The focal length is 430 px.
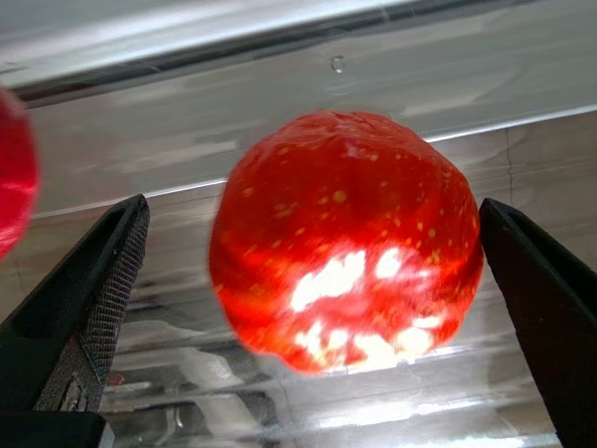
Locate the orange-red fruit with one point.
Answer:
(344, 243)

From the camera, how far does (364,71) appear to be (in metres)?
0.226

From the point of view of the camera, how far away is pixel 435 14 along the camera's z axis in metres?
0.225

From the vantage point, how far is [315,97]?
0.748 feet

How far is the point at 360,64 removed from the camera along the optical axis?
22.5 centimetres
